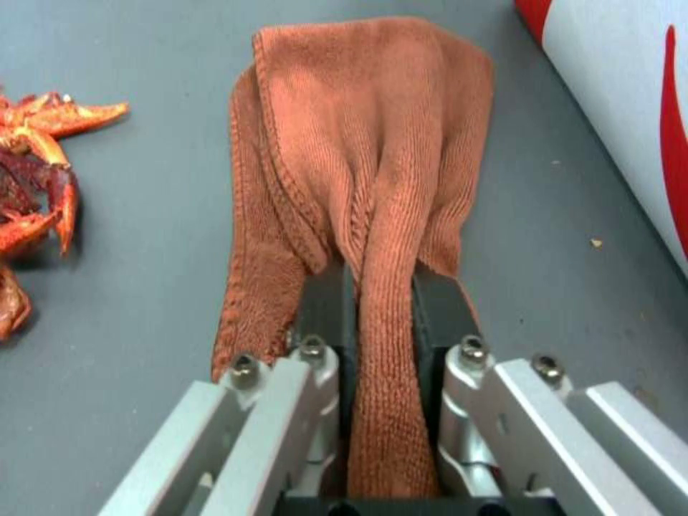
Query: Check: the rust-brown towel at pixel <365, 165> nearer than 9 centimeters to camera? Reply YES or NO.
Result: NO
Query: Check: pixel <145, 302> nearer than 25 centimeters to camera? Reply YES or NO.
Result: YES
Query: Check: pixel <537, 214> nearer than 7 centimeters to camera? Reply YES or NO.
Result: NO
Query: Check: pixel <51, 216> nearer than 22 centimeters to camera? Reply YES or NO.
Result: YES
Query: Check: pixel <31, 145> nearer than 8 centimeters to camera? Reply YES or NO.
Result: NO
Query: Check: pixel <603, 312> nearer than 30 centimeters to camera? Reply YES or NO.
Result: YES
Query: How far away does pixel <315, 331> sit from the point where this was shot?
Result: 10 centimeters
